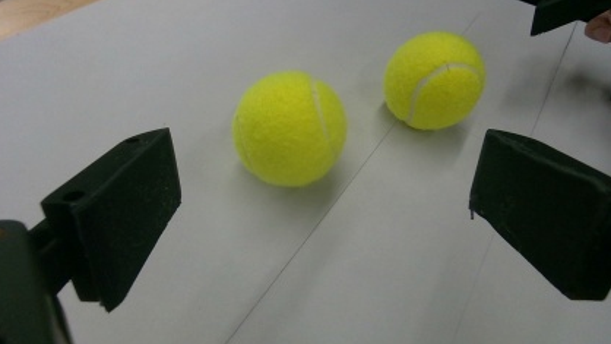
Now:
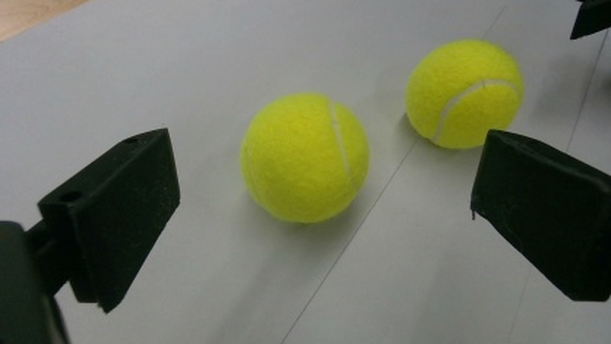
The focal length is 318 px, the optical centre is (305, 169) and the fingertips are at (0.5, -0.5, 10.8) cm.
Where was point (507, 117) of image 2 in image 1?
[471, 98]
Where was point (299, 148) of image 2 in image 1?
[283, 112]
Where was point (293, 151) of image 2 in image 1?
[277, 115]
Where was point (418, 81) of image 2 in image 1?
[393, 67]
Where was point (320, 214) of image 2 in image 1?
[302, 173]
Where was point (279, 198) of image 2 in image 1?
[266, 157]
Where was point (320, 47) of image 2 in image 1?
[308, 43]
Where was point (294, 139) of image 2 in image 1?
[279, 105]
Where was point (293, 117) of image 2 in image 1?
[278, 87]
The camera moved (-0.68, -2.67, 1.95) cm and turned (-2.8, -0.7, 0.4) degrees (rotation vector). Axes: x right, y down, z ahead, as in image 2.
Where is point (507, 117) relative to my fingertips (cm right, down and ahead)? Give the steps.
Match in image 1: (471, 98)
Lens distortion: small
Without the rotation = (471, 98) rotated by (2.8, 0.7, -0.4) degrees = (478, 80)
Shift in y = 80 − 117 = -37 px
Pixels from centre = 80 − 169 = -89 px
Depth = (focal length × move down − pixels from centre × move ahead) ÷ shift = (318 × (-2.67) − (-89) × 1.95) ÷ (-37) = (-849.06 − (-173.55)) ÷ (-37) = -675.51 ÷ (-37) = 18.3 cm
Right of the camera = (x − centre x) × depth ÷ focal length = (507 − 305) × 18.3 ÷ 318 = 11.6 cm
Down from the camera = (y − centre y) × depth ÷ focal length = (117 − 169) × 18.3 ÷ 318 = -3.0 cm
Offset = (right, down, depth) − fingertips = (11.6, -3.0, 18.3) − (0.5, -0.5, 10.8) = (11.1, -2.5, 7.5) cm
Between the fingers? no
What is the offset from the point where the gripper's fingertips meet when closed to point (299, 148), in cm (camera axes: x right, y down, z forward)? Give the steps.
Match in image 1: (283, 112)
Lens distortion: small
Without the rotation = (283, 112) rotated by (2.8, 0.7, -0.4) degrees = (286, 96)
Shift in y = 96 − 148 = -52 px
Pixels from centre = 96 − 169 = -73 px
Depth = (focal length × move down − pixels from centre × move ahead) ÷ shift = (318 × (-2.67) − (-73) × 1.95) ÷ (-52) = (-849.06 − (-142.35)) ÷ (-52) = -706.71 ÷ (-52) = 13.6 cm
Right of the camera = (x − centre x) × depth ÷ focal length = (299 − 305) × 13.6 ÷ 318 = -0.3 cm
Down from the camera = (y − centre y) × depth ÷ focal length = (148 − 169) × 13.6 ÷ 318 = -0.9 cm
Offset = (right, down, depth) − fingertips = (-0.3, -0.9, 13.6) − (0.5, -0.5, 10.8) = (-0.8, -0.4, 2.8) cm
Between the fingers? no
